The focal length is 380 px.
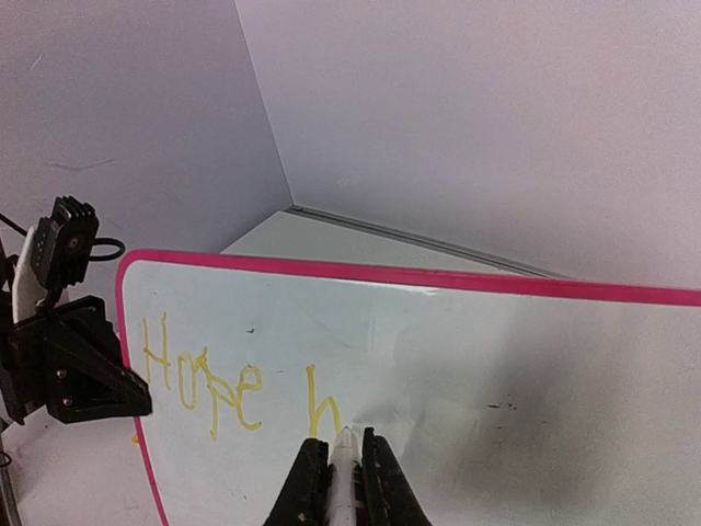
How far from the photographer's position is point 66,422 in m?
0.187

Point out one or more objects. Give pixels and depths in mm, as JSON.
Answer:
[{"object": "white marker", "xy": [344, 482], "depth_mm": 76}]

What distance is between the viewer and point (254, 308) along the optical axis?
151mm

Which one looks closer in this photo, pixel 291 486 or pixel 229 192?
pixel 291 486

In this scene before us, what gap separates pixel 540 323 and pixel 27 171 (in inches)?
24.84

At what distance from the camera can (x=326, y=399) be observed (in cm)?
14.2

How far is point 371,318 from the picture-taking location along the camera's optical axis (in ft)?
0.430

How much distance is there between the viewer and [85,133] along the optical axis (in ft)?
1.539

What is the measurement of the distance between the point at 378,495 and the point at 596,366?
0.085m

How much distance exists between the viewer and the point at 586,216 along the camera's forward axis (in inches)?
16.21

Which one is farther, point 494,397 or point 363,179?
point 363,179

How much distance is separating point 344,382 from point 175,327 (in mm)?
91

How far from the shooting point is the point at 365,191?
0.663 m

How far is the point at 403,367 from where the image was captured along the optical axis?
0.421 ft

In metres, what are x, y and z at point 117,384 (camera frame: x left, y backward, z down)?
(0.131, -0.187, 0.071)

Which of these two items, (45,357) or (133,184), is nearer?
(45,357)

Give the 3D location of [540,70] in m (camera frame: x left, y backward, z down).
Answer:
(-0.226, -0.352, -0.220)

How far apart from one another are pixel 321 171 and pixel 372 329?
2.019 feet
